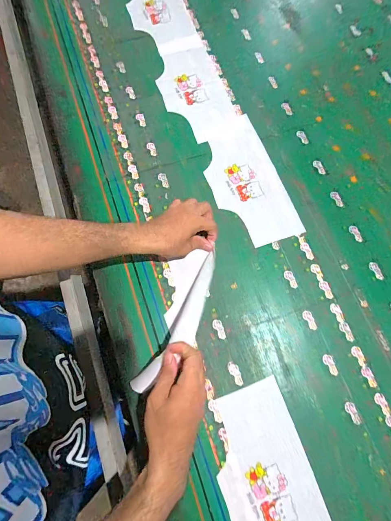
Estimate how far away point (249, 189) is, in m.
0.57
